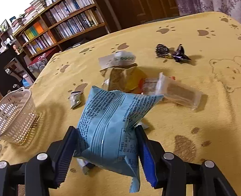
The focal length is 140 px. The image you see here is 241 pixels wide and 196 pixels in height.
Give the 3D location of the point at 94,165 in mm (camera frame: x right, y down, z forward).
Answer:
(-39, 106, 204)

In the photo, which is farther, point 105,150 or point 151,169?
point 105,150

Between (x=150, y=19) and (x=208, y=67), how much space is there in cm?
155.1

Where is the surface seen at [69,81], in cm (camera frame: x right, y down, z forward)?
(-15.3, -4.8, 40.7)

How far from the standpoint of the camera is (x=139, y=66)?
1.107 feet

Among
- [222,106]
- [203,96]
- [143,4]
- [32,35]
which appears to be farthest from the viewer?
[32,35]

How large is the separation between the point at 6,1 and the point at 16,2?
32.1cm

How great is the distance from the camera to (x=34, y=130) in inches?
12.25

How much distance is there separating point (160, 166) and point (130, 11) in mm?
1784

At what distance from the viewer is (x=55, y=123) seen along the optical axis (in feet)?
1.008

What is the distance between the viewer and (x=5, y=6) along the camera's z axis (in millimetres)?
1562

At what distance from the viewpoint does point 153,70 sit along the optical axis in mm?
308

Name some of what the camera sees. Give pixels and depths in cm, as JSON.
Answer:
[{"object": "pale blue crinkled packet", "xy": [109, 120], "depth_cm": 10.4}]

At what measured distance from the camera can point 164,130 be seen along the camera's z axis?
0.679 ft

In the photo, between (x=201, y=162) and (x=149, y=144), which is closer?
(x=149, y=144)

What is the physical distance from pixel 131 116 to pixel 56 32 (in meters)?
2.058

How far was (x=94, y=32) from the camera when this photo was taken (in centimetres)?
173.2

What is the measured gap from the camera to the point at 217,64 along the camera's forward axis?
0.803 ft
